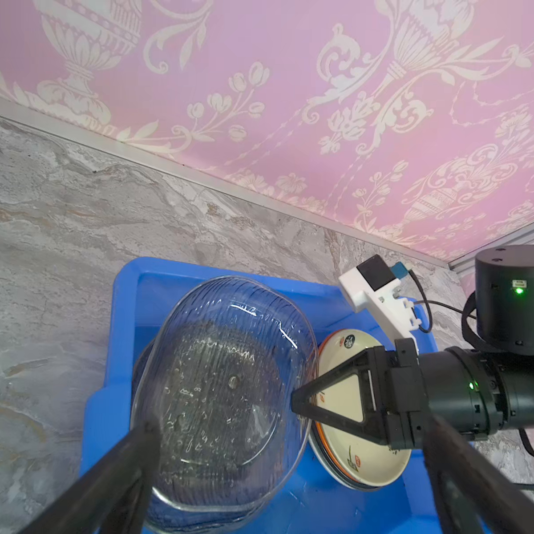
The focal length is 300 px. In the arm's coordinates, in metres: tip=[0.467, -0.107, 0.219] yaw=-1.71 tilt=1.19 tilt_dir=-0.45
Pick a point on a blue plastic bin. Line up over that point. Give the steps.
Blue plastic bin: pixel (317, 507)
Spot straight below the gripper: (131, 463)
Gap right in the image ≈ 0.180 m
Gap up in the image ≈ -0.028 m
Image right, in the arm's axes = (cos(yaw), sin(yaw)) = (cos(-1.71), sin(-1.71)) = (-0.139, -0.990)
Image up, in the arm's axes = (-sin(yaw), cos(yaw)) = (0.990, -0.139)
Move = gap right × image right + gap up × image up = 0.180 × (-0.139, -0.990) + (-0.028) × (0.990, -0.139) = (-0.053, -0.174) m
Goal = tip + move = (0.467, -0.107) + (-0.053, -0.174) = (0.414, -0.281) m
Length of the move = √((-0.053)² + (-0.174)²) = 0.182 m
Lined up to begin with (within 0.02 m)? 0.182 ≥ 0.02, so no
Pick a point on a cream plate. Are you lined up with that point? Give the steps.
Cream plate: pixel (373, 464)
Spot straight below the gripper: (131, 463)
Gap right in the image ≈ 0.230 m
Gap up in the image ≈ 0.005 m
Image right, in the arm's axes = (cos(yaw), sin(yaw)) = (cos(-1.71), sin(-1.71)) = (-0.139, -0.990)
Image up, in the arm's axes = (-sin(yaw), cos(yaw)) = (0.990, -0.139)
Move = gap right × image right + gap up × image up = 0.230 × (-0.139, -0.990) + 0.005 × (0.990, -0.139) = (-0.027, -0.228) m
Goal = tip + move = (0.467, -0.107) + (-0.027, -0.228) = (0.440, -0.335) m
Length of the move = √((-0.027)² + (-0.228)²) = 0.230 m
Lined up (within 0.02 m)? 0.230 ≥ 0.02, so no
